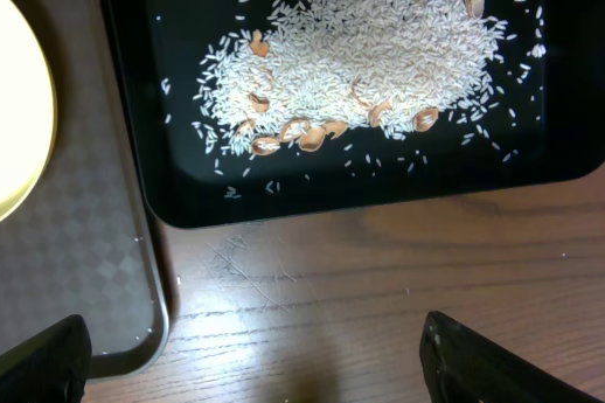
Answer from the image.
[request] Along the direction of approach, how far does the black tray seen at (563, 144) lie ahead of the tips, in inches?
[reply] 6.7 inches
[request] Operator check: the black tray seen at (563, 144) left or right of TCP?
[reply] Right
